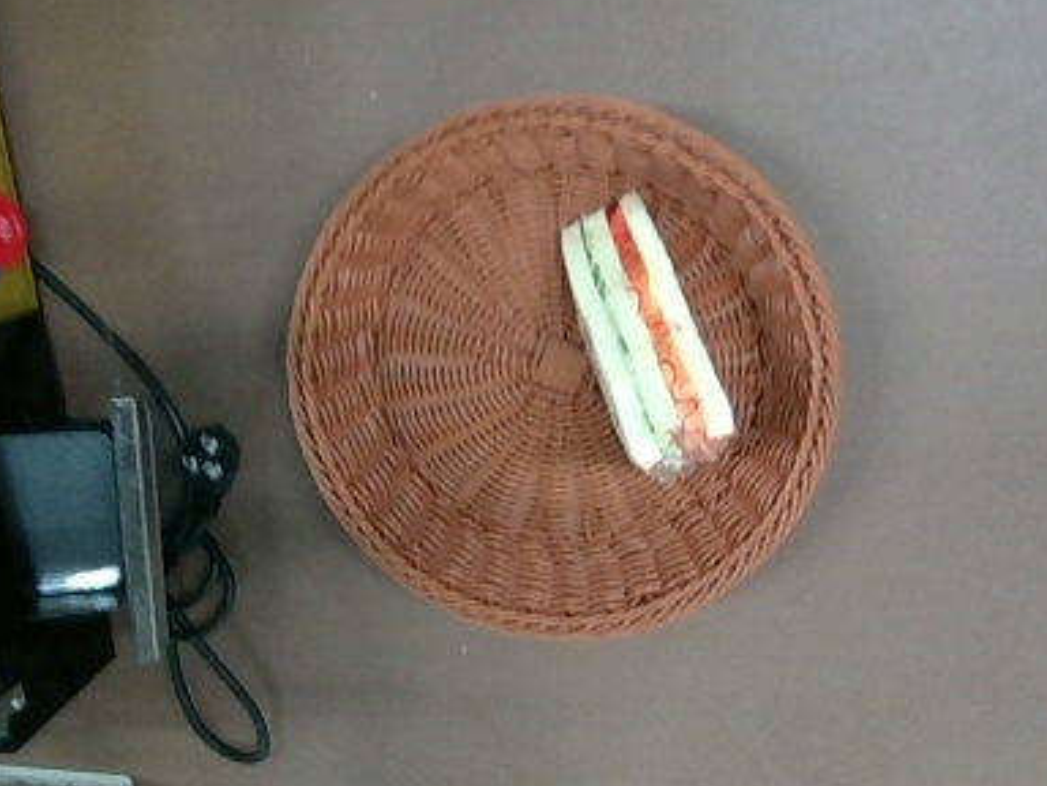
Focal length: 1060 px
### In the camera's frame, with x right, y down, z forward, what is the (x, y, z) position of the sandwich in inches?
[1.5, -1.4, 20.0]

